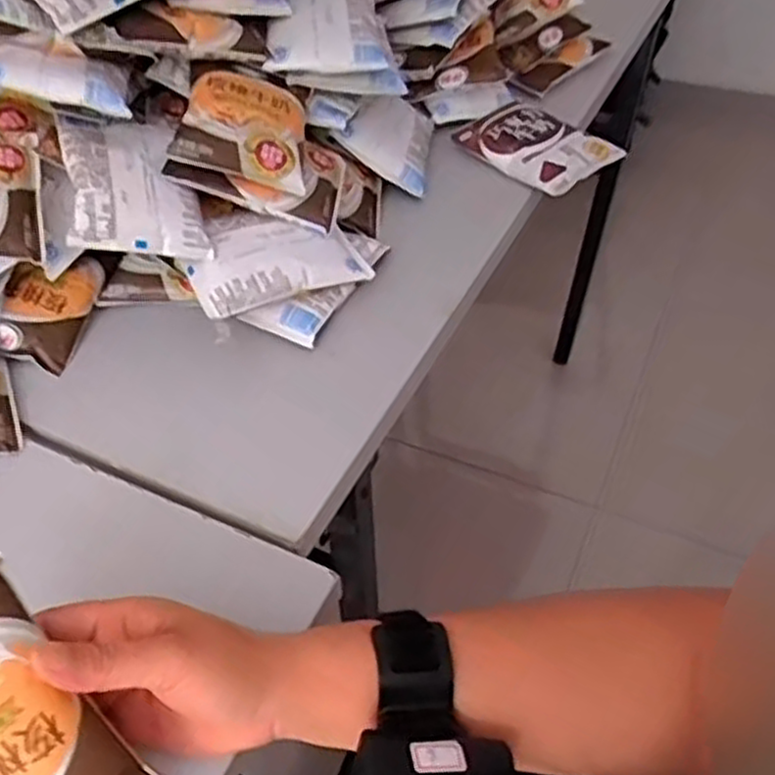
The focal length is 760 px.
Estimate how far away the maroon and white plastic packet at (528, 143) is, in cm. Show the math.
Edges: (452, 137), (625, 154)
Physical span ≈ 16.0 cm
Apparent span = √((625 - 452)² + (154 - 137)²) = 174 px
Depth = focal length × physical span / apparent span = 760 × 16.0 / 174 = 69.9 cm
